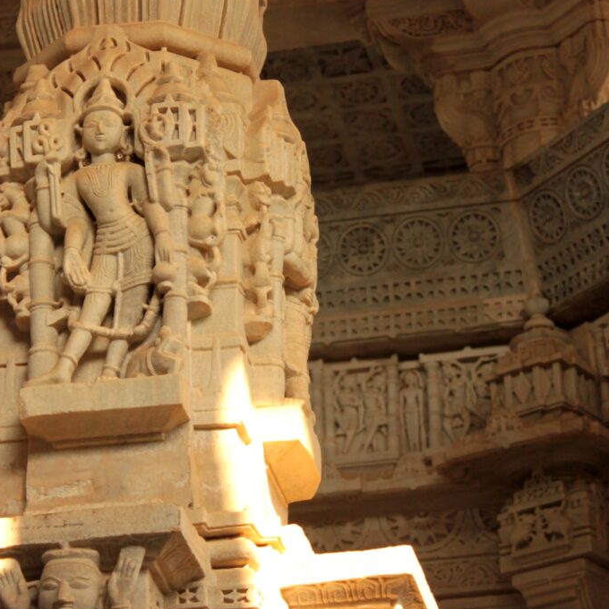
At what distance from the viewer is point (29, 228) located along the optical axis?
7762 mm

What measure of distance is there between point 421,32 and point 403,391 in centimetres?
292

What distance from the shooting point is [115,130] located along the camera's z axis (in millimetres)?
7827

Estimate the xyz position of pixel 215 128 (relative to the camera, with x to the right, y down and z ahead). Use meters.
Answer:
(-0.37, -0.73, 7.88)

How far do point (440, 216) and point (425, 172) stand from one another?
4.70 meters

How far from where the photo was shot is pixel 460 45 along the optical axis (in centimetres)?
1391

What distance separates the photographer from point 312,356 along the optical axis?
13.0 meters

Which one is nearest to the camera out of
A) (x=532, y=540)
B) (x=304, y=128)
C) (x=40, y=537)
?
(x=40, y=537)

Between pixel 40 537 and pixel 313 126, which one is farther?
pixel 313 126

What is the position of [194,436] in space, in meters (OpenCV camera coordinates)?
(-0.43, 0.51, 7.43)

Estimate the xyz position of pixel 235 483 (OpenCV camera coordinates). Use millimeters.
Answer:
(-267, 696, 7424)

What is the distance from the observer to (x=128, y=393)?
7.19m

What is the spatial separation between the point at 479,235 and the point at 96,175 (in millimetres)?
5799

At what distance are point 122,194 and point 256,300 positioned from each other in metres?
0.71

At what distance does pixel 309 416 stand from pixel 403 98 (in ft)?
31.3

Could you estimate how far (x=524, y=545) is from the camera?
38.7 feet

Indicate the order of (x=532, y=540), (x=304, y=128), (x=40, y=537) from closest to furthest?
(x=40, y=537)
(x=532, y=540)
(x=304, y=128)

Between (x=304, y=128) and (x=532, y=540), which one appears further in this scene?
(x=304, y=128)

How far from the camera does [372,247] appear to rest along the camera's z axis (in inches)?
522

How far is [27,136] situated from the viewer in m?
7.84

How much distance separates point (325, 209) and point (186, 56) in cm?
516

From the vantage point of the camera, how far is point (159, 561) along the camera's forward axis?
6887 mm
